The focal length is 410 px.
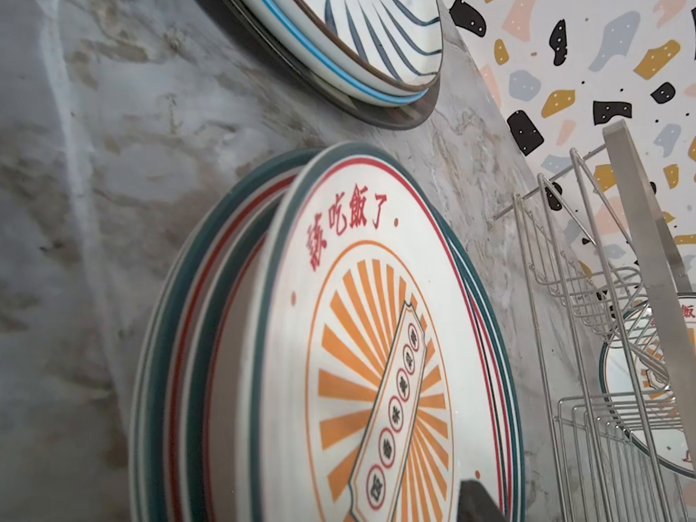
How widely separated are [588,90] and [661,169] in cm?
14.1

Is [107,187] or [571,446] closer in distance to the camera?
[107,187]

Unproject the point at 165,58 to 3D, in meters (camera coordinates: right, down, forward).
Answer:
(-0.067, -0.070, 0.158)

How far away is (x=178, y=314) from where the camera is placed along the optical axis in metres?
0.101

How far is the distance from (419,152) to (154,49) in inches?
7.18

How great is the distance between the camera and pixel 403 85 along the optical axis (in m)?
0.207

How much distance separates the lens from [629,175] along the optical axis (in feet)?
0.848

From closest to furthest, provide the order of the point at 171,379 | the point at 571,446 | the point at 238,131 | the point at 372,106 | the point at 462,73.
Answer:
the point at 171,379 < the point at 238,131 < the point at 372,106 < the point at 571,446 < the point at 462,73

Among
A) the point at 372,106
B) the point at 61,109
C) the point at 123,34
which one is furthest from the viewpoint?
the point at 372,106

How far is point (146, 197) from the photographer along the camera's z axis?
137 millimetres

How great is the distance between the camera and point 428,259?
0.197 meters

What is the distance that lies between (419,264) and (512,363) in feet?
0.541

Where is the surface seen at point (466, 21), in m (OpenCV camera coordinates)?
(0.138, -0.255, 0.468)

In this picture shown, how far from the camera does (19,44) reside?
125 mm

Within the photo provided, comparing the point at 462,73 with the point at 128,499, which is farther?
the point at 462,73

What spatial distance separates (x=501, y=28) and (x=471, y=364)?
40.5 centimetres

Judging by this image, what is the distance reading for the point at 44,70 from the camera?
0.128 metres

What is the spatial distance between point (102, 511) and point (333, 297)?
79 millimetres

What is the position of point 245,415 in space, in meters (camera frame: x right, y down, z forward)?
(-0.017, 0.025, 0.069)

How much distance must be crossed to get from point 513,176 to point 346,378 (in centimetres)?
38.8

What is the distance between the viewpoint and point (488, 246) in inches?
13.21

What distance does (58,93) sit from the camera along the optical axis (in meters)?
0.128
